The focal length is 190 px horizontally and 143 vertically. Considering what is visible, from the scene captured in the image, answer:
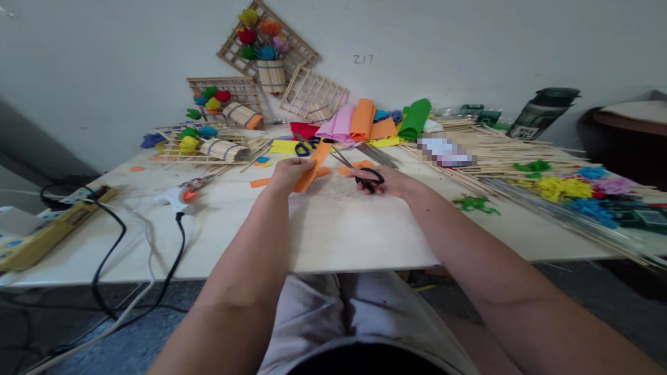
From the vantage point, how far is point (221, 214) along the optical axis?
1.216 ft

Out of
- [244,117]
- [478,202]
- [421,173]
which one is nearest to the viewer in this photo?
[478,202]

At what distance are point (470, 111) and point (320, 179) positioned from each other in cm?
67.7

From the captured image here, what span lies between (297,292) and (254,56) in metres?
0.80

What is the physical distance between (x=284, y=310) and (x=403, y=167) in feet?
1.48

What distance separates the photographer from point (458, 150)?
470 millimetres

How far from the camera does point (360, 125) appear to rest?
1.862ft

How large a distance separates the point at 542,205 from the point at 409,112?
0.47 meters

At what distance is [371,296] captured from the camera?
0.43 meters

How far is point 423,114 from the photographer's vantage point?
0.61 meters

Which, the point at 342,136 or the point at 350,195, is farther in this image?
the point at 342,136

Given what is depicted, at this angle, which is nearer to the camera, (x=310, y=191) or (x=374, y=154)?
(x=310, y=191)

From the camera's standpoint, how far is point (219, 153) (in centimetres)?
47.1

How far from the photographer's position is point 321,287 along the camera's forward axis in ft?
1.37

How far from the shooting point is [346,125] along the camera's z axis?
0.60m

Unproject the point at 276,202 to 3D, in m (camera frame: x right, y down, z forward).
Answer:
(-0.088, 0.031, 0.302)

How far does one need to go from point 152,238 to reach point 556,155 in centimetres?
90.0

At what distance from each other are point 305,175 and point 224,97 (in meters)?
0.51

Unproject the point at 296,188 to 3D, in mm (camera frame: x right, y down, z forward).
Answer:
(-70, 1, 361)

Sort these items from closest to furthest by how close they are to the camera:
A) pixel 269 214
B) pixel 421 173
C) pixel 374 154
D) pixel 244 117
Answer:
pixel 269 214, pixel 421 173, pixel 374 154, pixel 244 117

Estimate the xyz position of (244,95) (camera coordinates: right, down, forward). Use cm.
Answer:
(-31.3, -42.7, 63.7)

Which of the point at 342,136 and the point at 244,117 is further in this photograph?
the point at 244,117

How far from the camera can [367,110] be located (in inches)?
24.70
